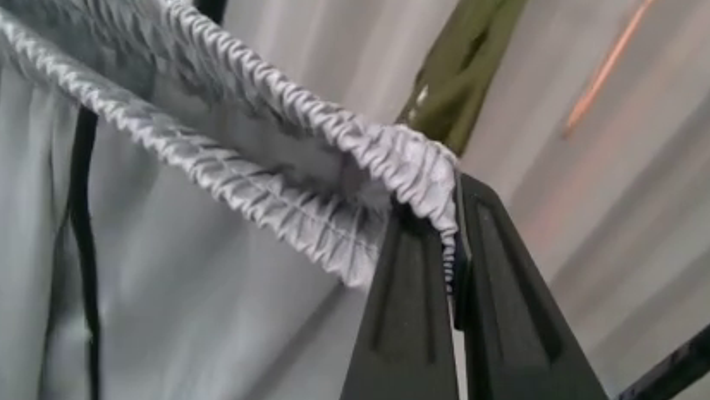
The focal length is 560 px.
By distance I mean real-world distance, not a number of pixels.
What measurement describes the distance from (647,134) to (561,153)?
185 millimetres

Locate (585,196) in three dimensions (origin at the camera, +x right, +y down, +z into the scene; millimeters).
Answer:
(488, -8, 1138)

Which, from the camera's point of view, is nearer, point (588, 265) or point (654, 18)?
point (654, 18)

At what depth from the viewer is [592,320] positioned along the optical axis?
4.021 ft

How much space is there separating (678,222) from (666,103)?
0.24 m

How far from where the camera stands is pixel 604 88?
1045 mm

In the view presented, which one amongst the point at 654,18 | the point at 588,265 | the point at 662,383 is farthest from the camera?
the point at 588,265

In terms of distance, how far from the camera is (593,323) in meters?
1.23

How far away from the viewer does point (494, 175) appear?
1284mm

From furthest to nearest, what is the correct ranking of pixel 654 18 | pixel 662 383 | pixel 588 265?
pixel 588 265 > pixel 654 18 > pixel 662 383

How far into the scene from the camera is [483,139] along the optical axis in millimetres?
1282

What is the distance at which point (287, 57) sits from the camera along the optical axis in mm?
1579

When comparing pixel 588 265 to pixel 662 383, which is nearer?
pixel 662 383

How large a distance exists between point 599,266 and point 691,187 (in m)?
0.26

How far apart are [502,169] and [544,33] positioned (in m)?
0.32

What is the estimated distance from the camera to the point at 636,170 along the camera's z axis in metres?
1.04

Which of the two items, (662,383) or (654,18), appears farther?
(654,18)

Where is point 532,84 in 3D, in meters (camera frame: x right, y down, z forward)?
(0.378, -0.245, 1.155)

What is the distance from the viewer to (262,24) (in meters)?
1.63

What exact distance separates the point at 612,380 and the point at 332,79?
1.03 m

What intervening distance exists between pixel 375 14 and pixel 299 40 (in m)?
0.26

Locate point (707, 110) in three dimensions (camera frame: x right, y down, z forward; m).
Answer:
(0.628, -0.160, 0.937)

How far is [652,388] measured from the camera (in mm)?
509
